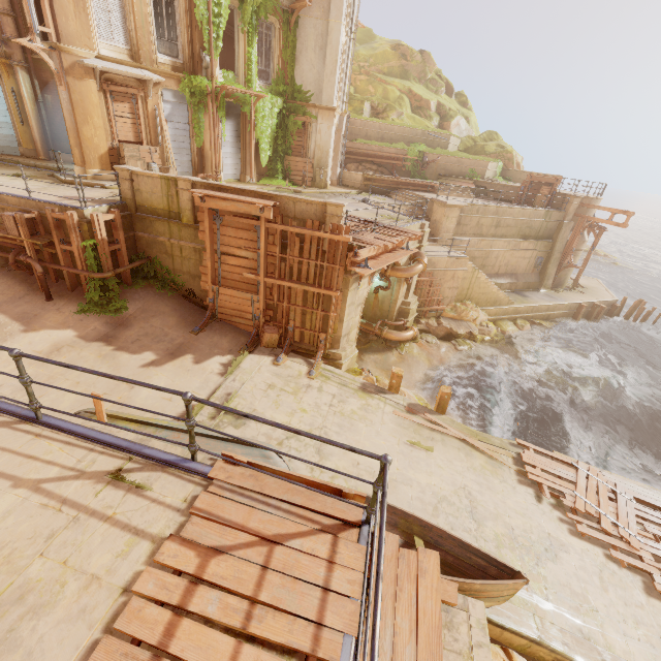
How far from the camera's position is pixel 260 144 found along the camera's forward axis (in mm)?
19266

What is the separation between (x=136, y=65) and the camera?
551 inches

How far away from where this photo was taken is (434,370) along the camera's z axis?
17422 mm

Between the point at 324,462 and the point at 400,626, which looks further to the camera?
the point at 324,462

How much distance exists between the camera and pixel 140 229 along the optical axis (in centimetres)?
1228

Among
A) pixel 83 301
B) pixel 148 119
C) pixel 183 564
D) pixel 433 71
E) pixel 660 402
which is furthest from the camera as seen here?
pixel 433 71

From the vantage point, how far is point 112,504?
3.22 m

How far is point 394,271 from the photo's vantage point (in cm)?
1518

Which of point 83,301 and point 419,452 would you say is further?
point 83,301

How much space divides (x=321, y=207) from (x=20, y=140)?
61.6ft

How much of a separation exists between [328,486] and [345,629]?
1.21 m

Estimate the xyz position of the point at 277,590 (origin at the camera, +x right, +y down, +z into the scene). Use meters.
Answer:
(-0.44, 2.14, 2.73)

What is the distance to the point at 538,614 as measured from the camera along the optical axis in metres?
7.16

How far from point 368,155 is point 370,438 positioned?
75.2 ft

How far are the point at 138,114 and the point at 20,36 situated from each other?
737 centimetres

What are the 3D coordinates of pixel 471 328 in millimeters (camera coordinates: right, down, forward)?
(8625, -95, 20219)

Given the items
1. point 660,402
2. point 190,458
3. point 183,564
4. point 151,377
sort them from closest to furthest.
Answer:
point 183,564 → point 190,458 → point 151,377 → point 660,402

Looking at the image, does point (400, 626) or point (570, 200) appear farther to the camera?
point (570, 200)

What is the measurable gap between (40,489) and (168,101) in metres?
18.1

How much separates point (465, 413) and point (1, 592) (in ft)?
50.3

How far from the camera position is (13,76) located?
53.6 feet

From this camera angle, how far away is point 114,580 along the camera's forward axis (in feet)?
8.84

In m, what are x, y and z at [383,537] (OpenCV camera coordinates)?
(0.37, 1.43, 2.28)
